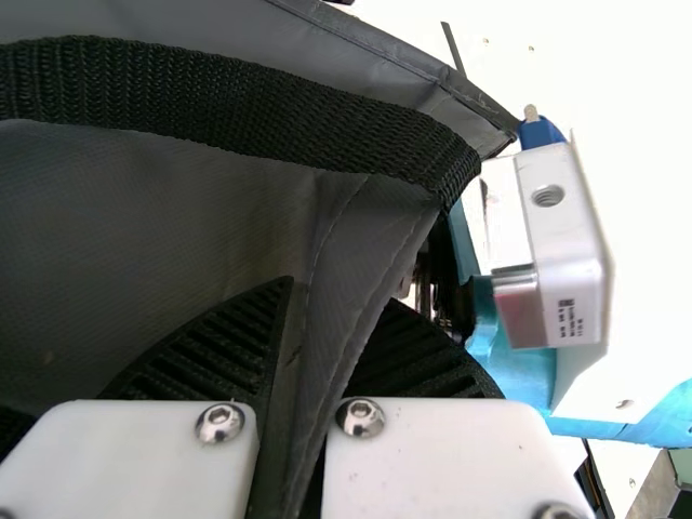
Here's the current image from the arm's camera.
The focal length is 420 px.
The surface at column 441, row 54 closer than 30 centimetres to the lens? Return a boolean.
False

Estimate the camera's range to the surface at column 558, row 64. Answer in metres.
It's roughly 0.730 metres from the lens.

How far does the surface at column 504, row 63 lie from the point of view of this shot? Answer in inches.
Roughly 24.3 inches from the viewpoint.

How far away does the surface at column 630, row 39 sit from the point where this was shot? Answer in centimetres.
I'd say 65.1 centimetres.

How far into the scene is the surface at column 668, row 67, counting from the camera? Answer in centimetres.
I'd say 62.1 centimetres.

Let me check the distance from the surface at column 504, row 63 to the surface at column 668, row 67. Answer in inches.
It comes to 9.7 inches.

